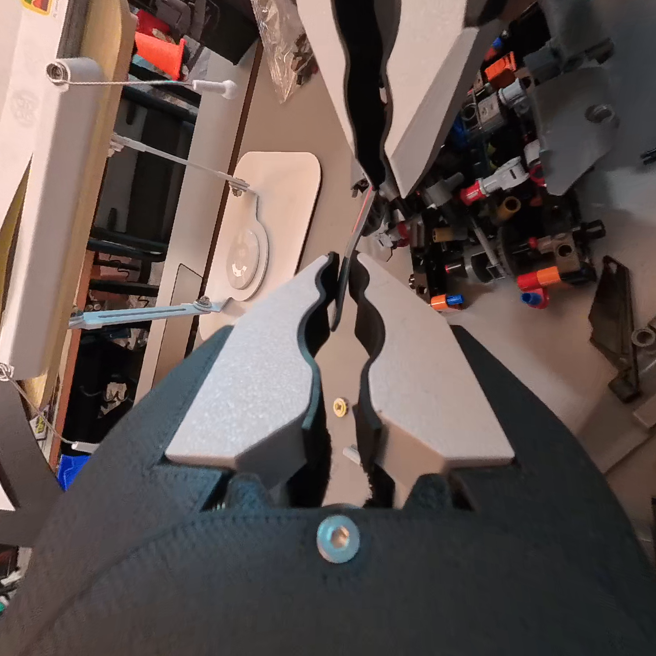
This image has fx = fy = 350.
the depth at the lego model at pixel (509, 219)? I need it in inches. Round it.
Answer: ~6 inches
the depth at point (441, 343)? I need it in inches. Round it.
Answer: ~3 inches
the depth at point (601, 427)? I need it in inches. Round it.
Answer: ~6 inches
